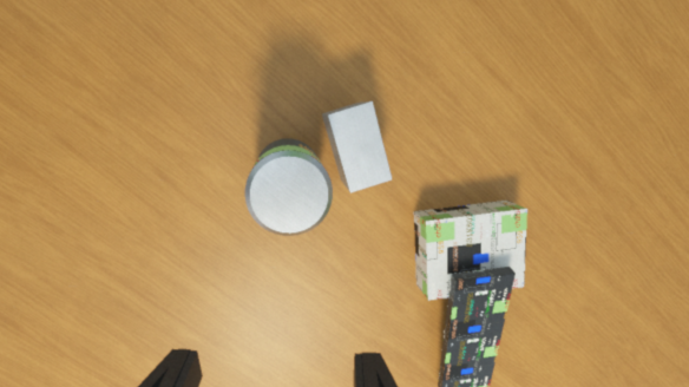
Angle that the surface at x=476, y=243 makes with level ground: 0°
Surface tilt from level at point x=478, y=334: 15°
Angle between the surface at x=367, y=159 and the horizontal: 0°
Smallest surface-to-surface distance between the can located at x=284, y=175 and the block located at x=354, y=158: 17 millimetres
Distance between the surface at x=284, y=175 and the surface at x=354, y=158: 87 millimetres
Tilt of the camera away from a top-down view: 15°
